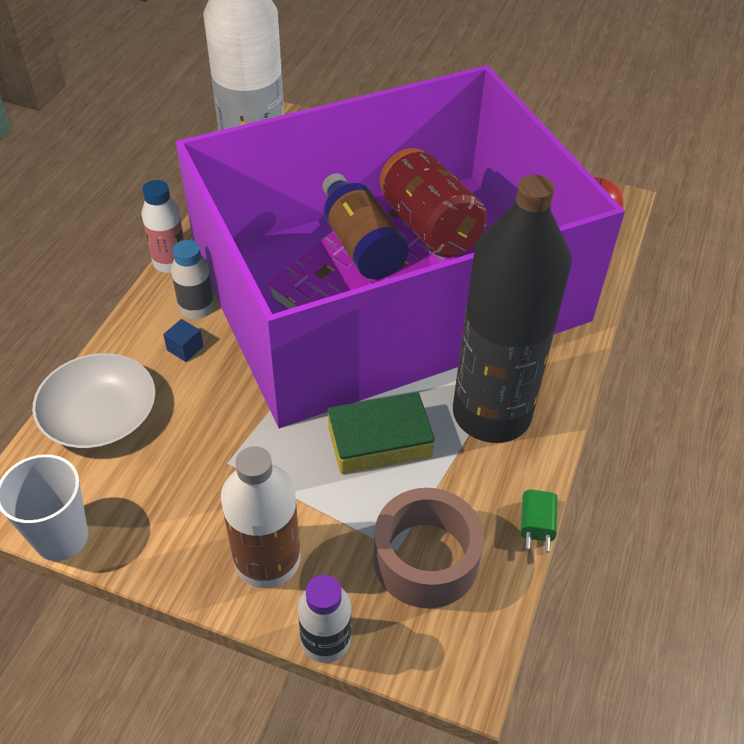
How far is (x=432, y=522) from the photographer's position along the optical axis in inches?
36.11

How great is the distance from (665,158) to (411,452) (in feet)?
7.250

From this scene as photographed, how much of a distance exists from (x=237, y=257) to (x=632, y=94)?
2503 millimetres

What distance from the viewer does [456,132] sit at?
3.928 feet

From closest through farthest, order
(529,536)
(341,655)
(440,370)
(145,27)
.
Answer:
(341,655) → (529,536) → (440,370) → (145,27)

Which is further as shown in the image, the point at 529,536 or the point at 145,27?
the point at 145,27

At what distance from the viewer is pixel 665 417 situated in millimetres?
2207

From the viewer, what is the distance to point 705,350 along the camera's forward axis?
7.697 ft

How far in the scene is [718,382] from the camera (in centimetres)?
228.1

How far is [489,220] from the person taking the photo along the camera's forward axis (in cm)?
121.4

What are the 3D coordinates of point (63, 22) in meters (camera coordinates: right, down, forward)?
(-1.099, -1.244, 3.289)

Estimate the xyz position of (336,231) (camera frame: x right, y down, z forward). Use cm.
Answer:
(-4.1, -16.4, 107.3)

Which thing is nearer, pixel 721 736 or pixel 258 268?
pixel 258 268

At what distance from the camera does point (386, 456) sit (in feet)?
3.119

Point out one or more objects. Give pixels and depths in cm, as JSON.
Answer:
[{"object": "bowl", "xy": [94, 400], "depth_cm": 101.0}, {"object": "bottle", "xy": [161, 224], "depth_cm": 108.5}]

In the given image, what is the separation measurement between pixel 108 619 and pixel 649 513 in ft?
3.834

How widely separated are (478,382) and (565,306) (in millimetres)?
195

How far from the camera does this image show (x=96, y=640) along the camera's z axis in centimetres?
182.6
